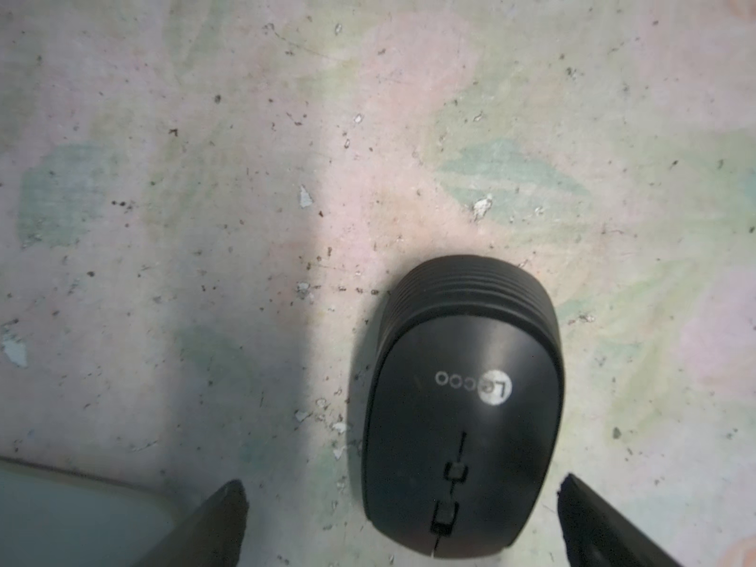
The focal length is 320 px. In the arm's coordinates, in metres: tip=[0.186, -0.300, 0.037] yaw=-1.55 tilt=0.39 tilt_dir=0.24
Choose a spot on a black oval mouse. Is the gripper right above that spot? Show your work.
Black oval mouse: at (464, 410)
Going straight down, the gripper lands at: (402, 483)
Offset right in the image ≈ 0.018 m
Offset up in the image ≈ 0.025 m
Image right, in the arm's axes = (cos(yaw), sin(yaw)) = (cos(-1.55), sin(-1.55)) = (0.021, -1.000)
Image up, in the arm's axes = (-sin(yaw), cos(yaw)) = (1.000, 0.021)
Move = offset right · image right + offset up · image up = 0.018 · (0.021, -1.000) + 0.025 · (1.000, 0.021) = (0.025, -0.017) m
New position = tip + move = (0.186, -0.300) + (0.025, -0.017) = (0.211, -0.317) m
Length of the move = √(0.025² + (-0.017)²) = 0.030 m
Lined up (within 0.02 m)? 0.030 ≥ 0.02, so no
